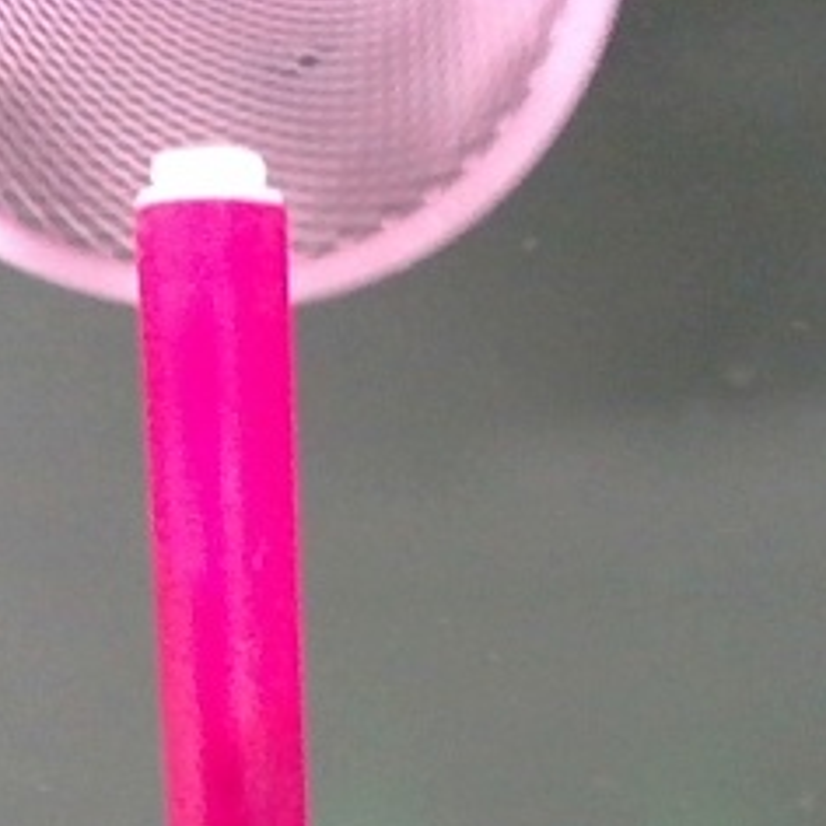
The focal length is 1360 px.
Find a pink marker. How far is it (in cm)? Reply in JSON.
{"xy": [211, 218], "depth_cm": 12.3}
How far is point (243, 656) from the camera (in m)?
0.14
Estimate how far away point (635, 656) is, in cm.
37.9
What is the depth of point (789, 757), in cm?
41.6
